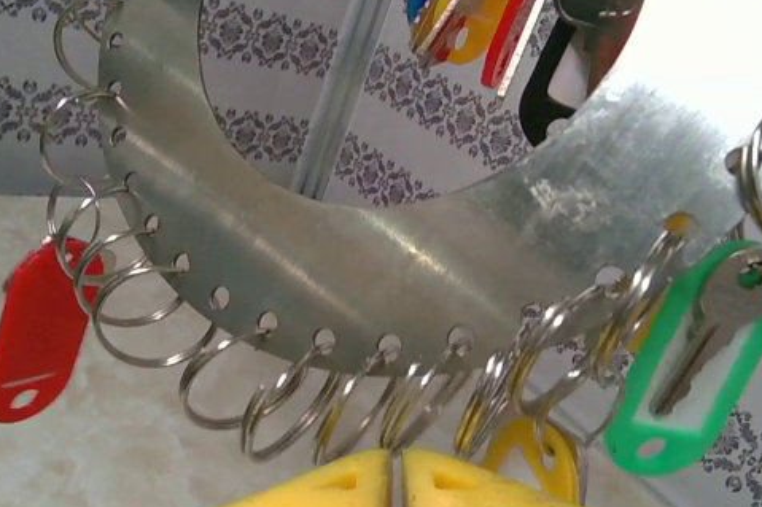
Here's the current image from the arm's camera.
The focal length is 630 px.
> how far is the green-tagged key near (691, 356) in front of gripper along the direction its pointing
1.1 centimeters
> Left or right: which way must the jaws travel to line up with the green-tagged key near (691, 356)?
Right
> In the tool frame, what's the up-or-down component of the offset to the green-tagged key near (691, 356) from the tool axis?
1.4 centimeters up
